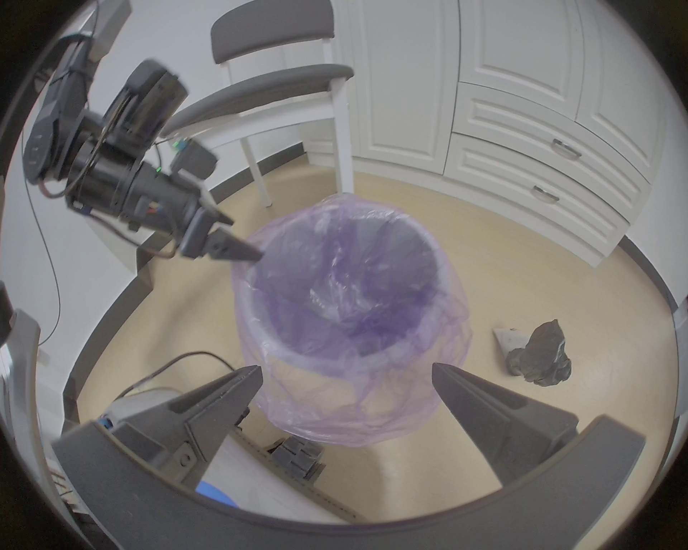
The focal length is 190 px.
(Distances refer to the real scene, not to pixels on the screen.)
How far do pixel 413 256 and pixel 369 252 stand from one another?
71 millimetres

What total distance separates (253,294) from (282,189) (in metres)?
0.83

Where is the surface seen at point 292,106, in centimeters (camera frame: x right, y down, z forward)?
(-8.7, -28.8, 24.4)

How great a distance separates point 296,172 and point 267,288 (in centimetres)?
100.3

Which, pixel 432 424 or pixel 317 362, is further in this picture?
pixel 432 424

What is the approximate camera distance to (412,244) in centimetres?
22.1

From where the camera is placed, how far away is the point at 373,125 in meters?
0.66

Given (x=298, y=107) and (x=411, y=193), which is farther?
(x=411, y=193)

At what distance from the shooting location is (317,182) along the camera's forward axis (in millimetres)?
863

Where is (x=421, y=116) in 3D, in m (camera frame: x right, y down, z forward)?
(0.289, -0.585, 0.525)

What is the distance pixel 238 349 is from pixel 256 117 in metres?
0.48

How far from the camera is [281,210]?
73.9cm

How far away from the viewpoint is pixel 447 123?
0.49 m

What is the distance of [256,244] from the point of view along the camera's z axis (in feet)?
0.75

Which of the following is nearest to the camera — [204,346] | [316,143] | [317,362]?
[317,362]

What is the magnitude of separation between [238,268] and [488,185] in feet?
2.73

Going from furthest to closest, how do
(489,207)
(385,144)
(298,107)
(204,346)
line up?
(385,144) > (489,207) > (204,346) > (298,107)

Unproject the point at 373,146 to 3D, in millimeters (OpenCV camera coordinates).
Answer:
(135, -587, 738)

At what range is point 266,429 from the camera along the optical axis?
11.17 inches

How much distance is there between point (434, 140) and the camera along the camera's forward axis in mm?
568

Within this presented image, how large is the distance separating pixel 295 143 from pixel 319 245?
1232 millimetres

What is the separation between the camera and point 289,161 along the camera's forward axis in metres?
1.14
